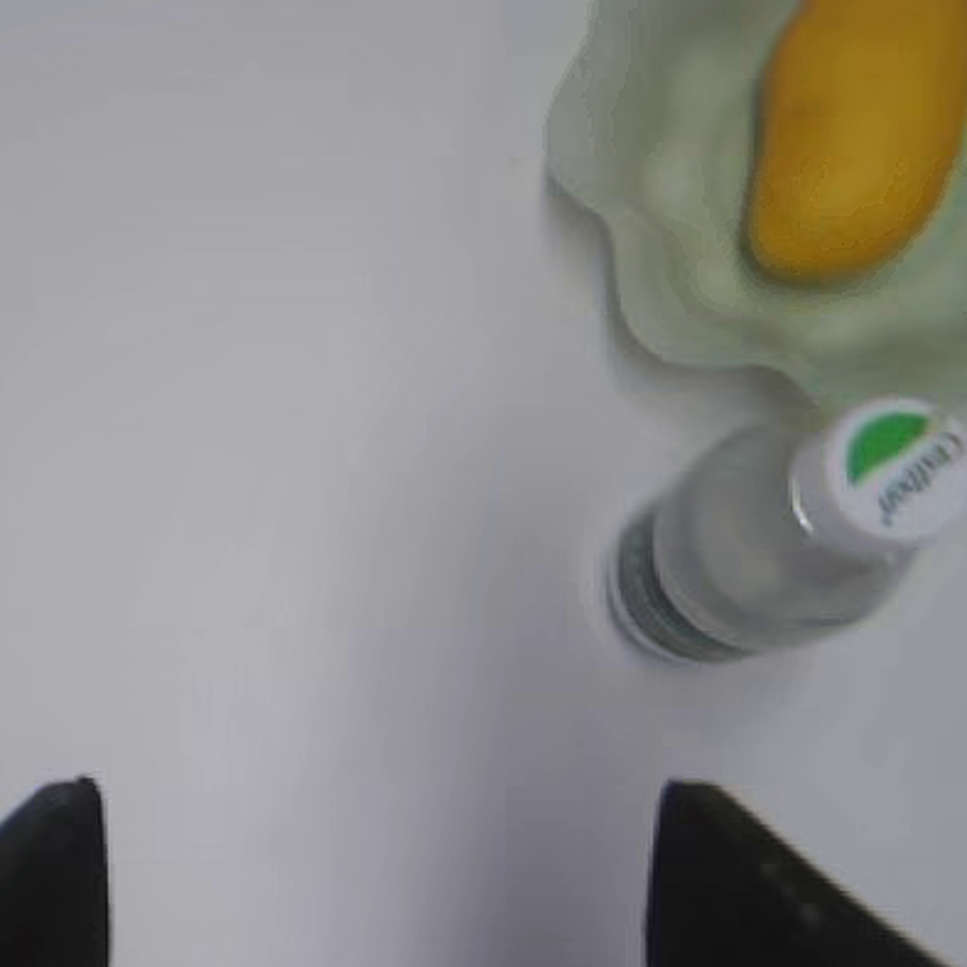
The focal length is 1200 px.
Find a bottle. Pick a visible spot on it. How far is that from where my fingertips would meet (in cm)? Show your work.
Where the fingertips would meet: at (371, 863), depth ≈ 12.0 cm
Bottle: at (786, 533), depth ≈ 27.9 cm
Forward = object depth - fingertip depth = 27.9 - 12.0 = 15.9 cm
Right of the fingertips ≈ 9.9 cm
Down from the fingertips ≈ -3.5 cm
Distance = √(forward² + right² + down²) = √(15.9² + 9.9² + (-3.5)²) = 19.1 cm
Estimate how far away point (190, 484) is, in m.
0.42
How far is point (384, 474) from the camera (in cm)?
41.9
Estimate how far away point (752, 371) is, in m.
0.42
